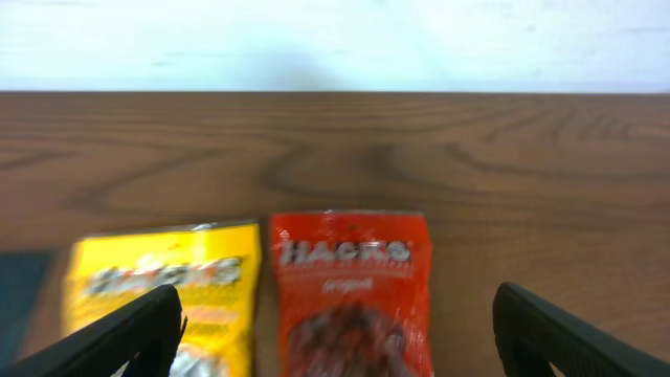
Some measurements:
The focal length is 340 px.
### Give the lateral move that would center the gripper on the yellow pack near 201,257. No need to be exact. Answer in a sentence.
The TCP must translate sideways to align with the yellow pack near 201,257, by 8 centimeters to the left.

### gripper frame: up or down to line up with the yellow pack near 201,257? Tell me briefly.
It's down in the gripper's frame.

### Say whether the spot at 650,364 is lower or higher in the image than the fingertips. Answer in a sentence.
The spot at 650,364 is lower in the image.

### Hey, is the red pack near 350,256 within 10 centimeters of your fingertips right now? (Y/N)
N.

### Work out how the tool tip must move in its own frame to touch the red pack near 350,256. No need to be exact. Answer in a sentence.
You'd move 1 centimeter to the right, 7 centimeters down and 12 centimeters forward.

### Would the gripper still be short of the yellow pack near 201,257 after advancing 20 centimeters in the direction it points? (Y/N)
N.

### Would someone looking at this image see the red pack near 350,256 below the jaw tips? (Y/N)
N.

